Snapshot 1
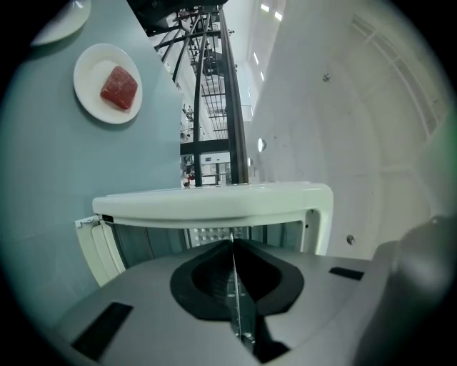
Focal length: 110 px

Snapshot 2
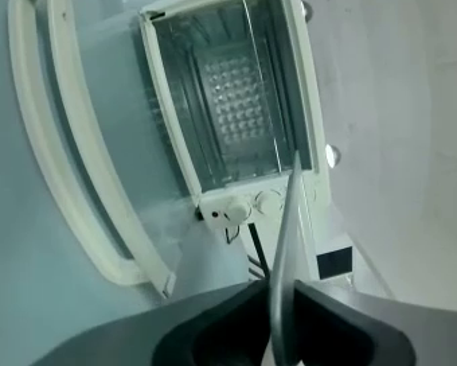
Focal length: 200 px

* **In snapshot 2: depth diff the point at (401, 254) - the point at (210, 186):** 1.9 meters.
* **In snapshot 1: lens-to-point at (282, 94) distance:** 2.4 meters.
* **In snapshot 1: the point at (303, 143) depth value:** 2.9 meters.
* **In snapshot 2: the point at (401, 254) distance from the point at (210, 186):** 3.4 meters.
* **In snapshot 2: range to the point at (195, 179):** 0.4 meters.
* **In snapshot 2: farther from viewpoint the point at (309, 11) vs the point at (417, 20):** The point at (309, 11).
